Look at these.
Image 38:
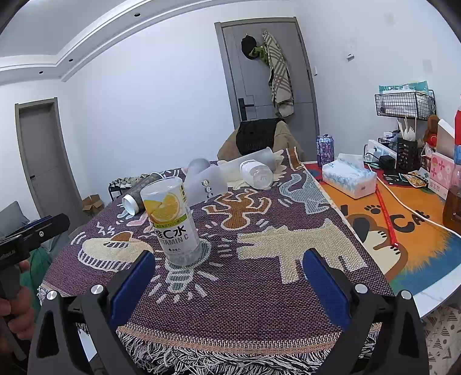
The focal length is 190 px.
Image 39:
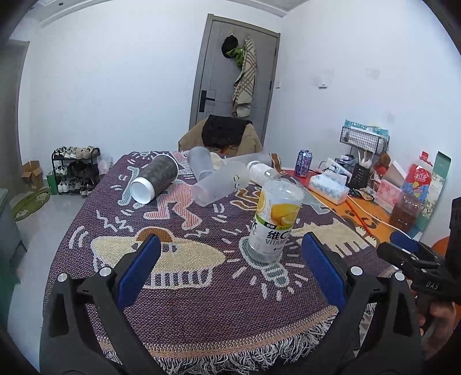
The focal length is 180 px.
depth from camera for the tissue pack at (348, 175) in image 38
38.7 cm.
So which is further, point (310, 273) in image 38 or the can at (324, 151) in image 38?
The can at (324, 151) in image 38.
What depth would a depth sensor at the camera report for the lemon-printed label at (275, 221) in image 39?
23.7 cm.
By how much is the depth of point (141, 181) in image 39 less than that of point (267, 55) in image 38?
112.7 cm.
